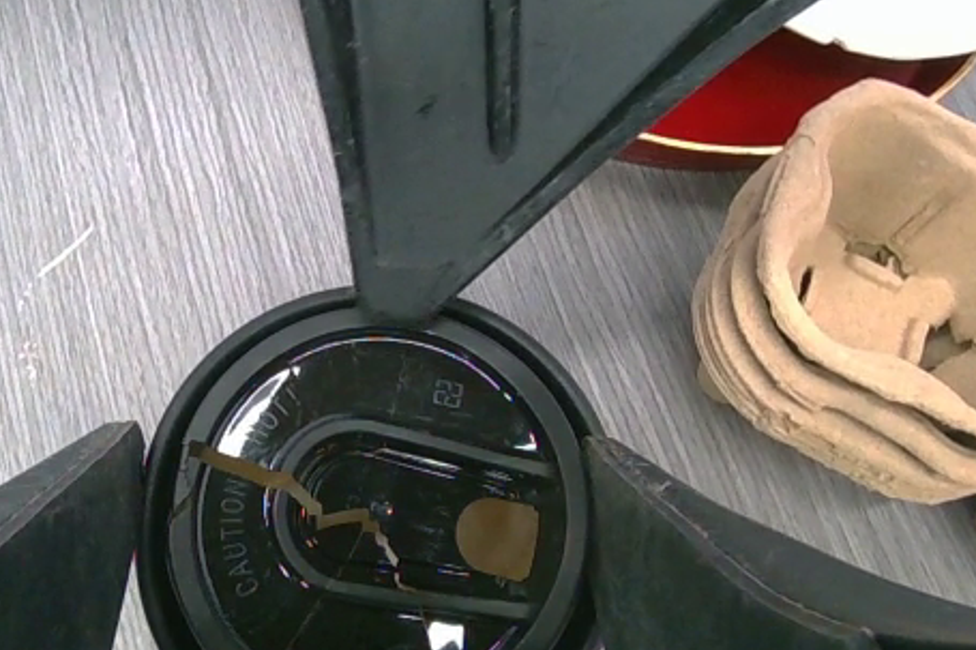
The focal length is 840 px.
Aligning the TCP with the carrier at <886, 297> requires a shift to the right.
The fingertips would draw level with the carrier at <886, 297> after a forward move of 11 centimetres.
